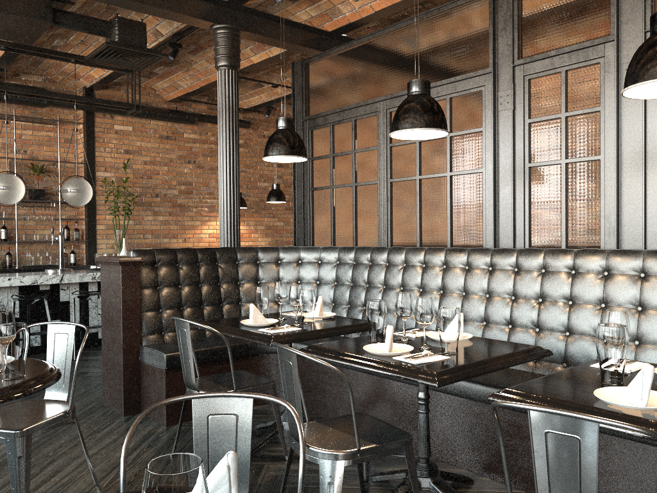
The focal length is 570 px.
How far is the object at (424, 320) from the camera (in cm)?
266.6
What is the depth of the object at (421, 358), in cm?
248.2
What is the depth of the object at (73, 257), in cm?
844.2
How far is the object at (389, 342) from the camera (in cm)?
261.3
